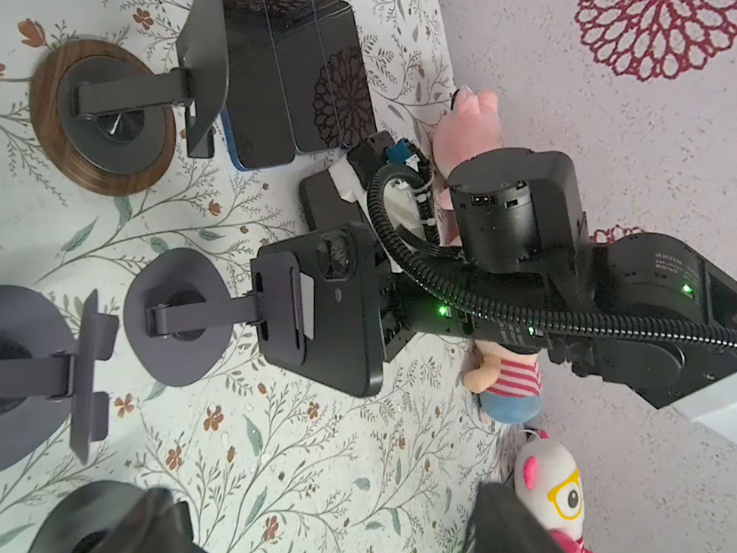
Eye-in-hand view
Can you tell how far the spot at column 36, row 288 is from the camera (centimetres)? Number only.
27.0
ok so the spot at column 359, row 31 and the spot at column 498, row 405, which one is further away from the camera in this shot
spot at column 498, row 405
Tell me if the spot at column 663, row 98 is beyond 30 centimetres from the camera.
yes
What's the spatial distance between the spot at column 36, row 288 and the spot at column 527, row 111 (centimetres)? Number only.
70.6
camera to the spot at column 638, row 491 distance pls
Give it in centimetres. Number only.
82.3
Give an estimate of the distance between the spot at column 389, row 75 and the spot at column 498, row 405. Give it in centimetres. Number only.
41.4
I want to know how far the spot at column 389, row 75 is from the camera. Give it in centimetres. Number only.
60.2
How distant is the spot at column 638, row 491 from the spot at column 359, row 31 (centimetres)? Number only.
74.2
